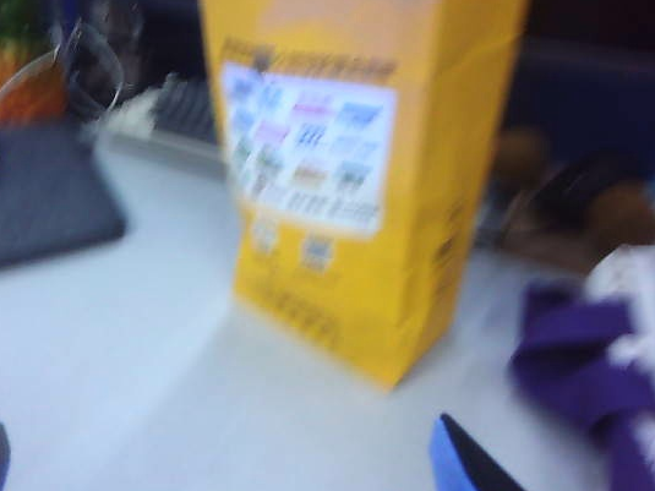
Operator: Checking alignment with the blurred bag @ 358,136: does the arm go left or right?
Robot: right
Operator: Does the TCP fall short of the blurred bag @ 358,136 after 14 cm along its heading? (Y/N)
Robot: Y
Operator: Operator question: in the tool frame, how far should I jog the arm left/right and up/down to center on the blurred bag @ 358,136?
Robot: right by 5.1 cm, down by 4.4 cm
